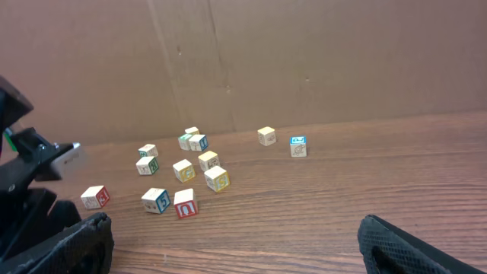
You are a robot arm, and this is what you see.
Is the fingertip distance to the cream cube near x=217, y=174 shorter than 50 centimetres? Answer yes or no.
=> yes
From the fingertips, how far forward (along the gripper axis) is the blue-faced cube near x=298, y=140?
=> 0.366 metres
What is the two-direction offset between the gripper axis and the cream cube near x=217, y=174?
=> left 0.043 metres; down 0.166 metres
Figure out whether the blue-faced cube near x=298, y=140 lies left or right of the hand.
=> right
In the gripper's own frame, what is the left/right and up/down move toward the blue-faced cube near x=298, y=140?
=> right 0.110 metres; down 0.137 metres
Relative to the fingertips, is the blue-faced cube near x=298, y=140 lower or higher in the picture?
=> higher
